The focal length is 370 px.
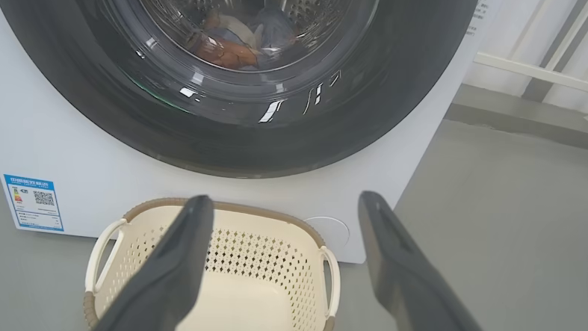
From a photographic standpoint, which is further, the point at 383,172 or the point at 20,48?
the point at 383,172

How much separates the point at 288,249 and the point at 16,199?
0.40 meters

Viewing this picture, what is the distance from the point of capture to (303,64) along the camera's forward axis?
0.44 m

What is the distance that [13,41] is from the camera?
0.37 m

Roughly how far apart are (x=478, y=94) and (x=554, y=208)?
1.704 feet

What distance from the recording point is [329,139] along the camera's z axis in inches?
16.93

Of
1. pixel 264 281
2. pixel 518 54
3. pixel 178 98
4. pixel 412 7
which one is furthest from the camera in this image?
pixel 518 54

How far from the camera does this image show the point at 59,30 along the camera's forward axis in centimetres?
34.0

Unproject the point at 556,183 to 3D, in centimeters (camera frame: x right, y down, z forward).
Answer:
(77.9, 5.4, 107.1)

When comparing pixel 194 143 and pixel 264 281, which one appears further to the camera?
pixel 264 281

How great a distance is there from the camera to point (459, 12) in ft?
1.13

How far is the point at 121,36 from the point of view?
1.239 feet

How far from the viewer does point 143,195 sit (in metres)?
0.53

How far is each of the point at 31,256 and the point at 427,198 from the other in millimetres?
782

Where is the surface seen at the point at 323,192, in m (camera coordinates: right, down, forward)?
(0.045, 0.040, 0.547)

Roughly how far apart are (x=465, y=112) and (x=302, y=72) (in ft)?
3.24

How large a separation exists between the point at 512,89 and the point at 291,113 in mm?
1355

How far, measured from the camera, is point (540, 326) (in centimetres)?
65.2

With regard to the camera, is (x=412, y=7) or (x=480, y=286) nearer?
(x=412, y=7)

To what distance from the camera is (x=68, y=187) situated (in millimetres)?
508

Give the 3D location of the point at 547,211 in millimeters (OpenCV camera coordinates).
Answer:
(655, 121, 938)

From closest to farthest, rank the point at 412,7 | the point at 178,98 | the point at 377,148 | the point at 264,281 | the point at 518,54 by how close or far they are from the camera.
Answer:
the point at 412,7
the point at 178,98
the point at 377,148
the point at 264,281
the point at 518,54

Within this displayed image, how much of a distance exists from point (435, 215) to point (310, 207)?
39.2 centimetres
